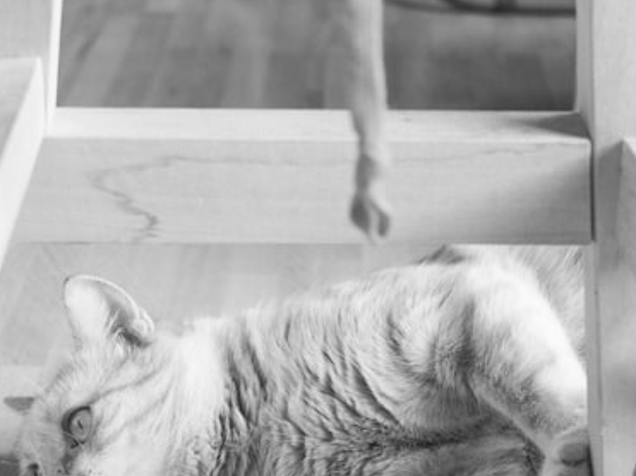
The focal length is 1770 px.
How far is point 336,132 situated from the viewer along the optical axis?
95cm

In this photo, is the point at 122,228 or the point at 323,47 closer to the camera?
the point at 122,228

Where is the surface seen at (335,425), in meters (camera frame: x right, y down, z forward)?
(0.01, 0.13, 1.27)

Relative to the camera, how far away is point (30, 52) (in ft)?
3.05

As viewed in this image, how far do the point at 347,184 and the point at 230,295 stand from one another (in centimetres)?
73

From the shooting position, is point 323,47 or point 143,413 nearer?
point 143,413

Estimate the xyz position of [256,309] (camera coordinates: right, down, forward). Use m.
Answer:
(-0.05, 0.06, 1.40)

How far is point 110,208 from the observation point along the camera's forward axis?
3.10ft

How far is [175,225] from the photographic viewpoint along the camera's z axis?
95cm

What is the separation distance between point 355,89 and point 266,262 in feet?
4.12

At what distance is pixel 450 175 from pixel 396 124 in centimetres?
4

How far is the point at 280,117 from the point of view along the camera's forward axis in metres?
0.98

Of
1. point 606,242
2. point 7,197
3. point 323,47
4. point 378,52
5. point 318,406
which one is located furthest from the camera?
point 323,47

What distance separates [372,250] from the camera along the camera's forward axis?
176cm

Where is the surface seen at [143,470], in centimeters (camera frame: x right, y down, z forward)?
(-12, 17, 126)

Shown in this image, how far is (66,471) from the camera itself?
48.2 inches

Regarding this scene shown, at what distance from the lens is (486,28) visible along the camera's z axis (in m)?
2.73

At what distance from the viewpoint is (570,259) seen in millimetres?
1402

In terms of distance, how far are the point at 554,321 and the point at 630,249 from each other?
0.33m

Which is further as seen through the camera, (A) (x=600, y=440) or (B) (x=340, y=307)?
(B) (x=340, y=307)

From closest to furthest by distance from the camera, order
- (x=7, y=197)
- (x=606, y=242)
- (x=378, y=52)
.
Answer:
(x=378, y=52) → (x=7, y=197) → (x=606, y=242)

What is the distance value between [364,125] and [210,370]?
33.6 inches

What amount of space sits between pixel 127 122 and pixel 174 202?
0.18 ft
